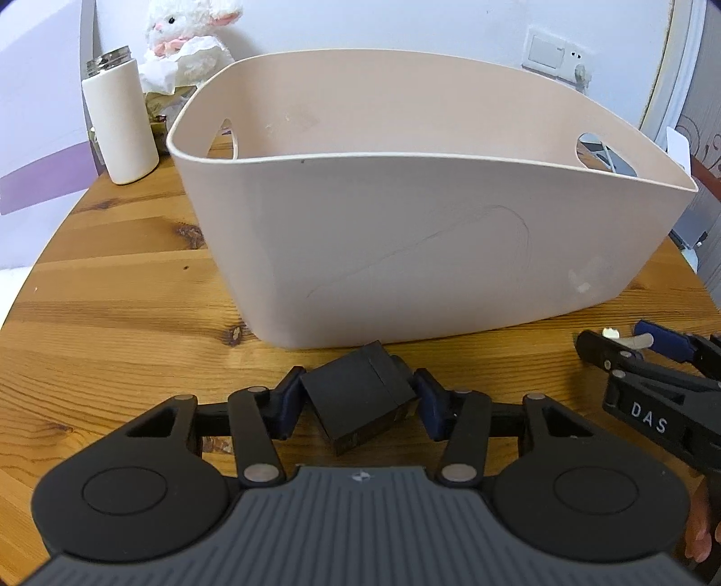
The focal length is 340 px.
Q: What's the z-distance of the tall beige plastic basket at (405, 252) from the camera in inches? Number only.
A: 4.5
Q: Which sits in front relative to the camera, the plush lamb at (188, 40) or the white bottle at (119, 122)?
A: white bottle
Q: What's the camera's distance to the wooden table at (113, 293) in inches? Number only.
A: 7.7
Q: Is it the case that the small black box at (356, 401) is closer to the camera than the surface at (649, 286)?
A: Yep.
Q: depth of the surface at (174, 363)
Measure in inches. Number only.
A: 6.5
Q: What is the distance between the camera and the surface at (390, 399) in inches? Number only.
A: 4.9
